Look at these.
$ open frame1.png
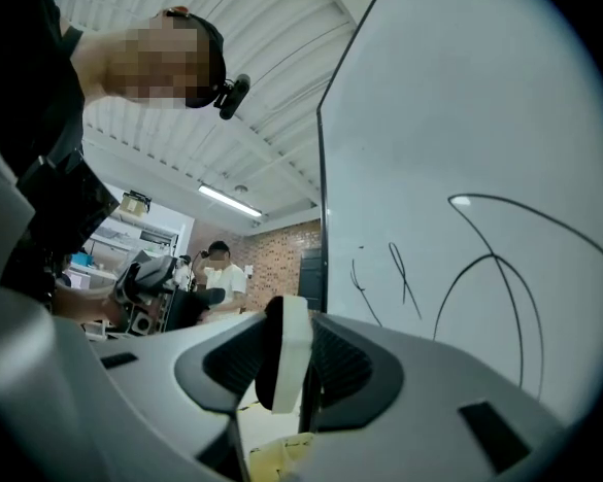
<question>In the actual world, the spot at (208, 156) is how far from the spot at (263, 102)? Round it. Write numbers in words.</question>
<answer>four feet</answer>
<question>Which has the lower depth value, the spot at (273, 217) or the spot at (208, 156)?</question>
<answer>the spot at (208, 156)</answer>
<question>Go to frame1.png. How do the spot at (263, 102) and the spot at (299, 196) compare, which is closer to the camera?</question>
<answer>the spot at (263, 102)</answer>
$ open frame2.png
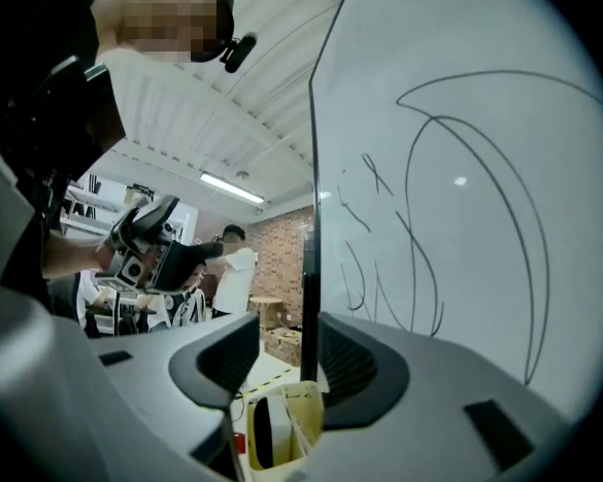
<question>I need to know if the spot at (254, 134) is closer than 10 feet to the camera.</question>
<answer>yes</answer>
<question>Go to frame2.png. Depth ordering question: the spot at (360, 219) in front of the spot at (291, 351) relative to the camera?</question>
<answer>yes</answer>
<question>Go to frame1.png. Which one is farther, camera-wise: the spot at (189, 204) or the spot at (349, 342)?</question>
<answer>the spot at (189, 204)</answer>
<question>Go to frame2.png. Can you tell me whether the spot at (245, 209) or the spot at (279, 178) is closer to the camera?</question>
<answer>the spot at (279, 178)</answer>
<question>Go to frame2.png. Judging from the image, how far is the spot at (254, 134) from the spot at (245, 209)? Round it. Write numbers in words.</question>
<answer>eight feet</answer>
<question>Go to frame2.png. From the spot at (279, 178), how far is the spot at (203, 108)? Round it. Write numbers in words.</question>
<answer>six feet</answer>
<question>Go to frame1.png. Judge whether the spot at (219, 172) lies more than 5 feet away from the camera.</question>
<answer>yes</answer>
